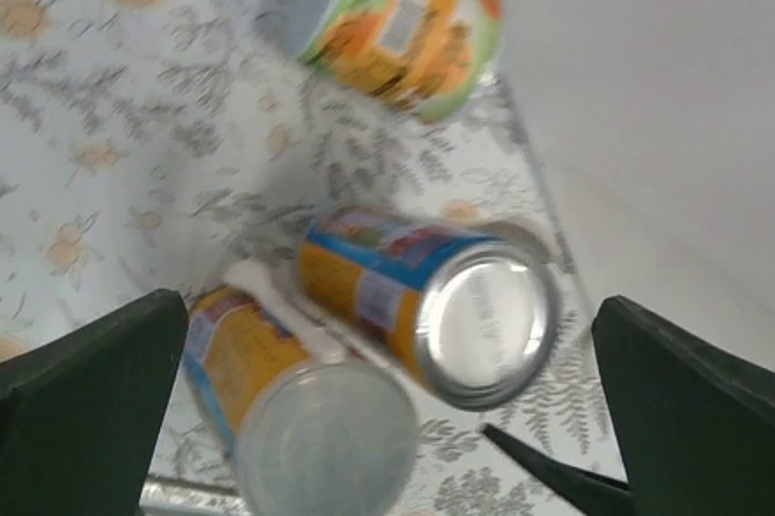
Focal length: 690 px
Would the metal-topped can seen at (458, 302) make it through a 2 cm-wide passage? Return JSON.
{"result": false}

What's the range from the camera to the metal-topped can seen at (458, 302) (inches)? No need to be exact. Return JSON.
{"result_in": 10}

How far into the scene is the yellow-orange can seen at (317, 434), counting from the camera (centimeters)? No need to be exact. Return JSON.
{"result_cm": 23}

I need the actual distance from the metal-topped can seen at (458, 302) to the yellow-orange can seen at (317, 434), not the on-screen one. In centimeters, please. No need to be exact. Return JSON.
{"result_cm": 7}

